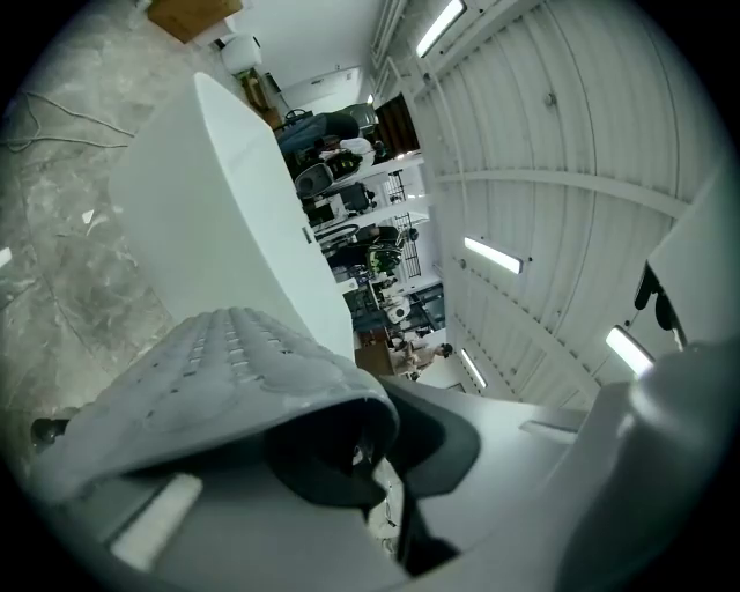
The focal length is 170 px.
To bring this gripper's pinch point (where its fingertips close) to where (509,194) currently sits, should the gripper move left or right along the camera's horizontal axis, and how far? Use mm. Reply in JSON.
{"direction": "right", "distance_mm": 1822}

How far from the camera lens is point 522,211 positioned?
1627 mm

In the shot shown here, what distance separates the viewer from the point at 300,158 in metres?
2.332

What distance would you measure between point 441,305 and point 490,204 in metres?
3.159

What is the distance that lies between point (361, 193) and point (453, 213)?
1.875 m

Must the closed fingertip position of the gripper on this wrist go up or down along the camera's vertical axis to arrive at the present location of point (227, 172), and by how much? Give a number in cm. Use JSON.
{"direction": "up", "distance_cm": 38.4}

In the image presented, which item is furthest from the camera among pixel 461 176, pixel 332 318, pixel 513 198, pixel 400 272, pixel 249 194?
pixel 400 272

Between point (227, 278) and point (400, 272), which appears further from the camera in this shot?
point (400, 272)

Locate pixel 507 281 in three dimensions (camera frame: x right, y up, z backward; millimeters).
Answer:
(2195, 195, -2331)

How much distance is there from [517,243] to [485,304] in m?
1.528

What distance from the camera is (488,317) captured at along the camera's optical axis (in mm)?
3078

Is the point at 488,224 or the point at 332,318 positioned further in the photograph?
the point at 488,224

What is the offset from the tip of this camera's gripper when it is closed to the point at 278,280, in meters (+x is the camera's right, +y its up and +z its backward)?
(-0.283, 0.095, -0.391)

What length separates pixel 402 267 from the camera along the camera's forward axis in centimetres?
477.4

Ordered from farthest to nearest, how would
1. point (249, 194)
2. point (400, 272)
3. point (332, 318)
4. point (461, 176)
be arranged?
point (400, 272) → point (461, 176) → point (332, 318) → point (249, 194)

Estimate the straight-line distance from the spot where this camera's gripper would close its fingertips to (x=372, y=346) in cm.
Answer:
202.8

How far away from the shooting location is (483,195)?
216.1 cm

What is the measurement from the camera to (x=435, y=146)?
2.563 meters

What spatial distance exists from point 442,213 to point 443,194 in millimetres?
392

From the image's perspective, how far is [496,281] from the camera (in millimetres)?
2584

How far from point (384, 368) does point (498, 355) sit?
2.832 metres

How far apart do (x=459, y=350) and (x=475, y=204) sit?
348.7cm

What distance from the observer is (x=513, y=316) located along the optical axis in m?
2.207

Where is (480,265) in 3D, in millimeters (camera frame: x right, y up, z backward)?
(2081, 529, -2888)

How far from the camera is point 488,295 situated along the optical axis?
2723mm

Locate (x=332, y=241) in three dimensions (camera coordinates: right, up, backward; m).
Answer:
(-0.696, 1.039, -3.313)

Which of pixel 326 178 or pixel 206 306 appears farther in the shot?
pixel 326 178
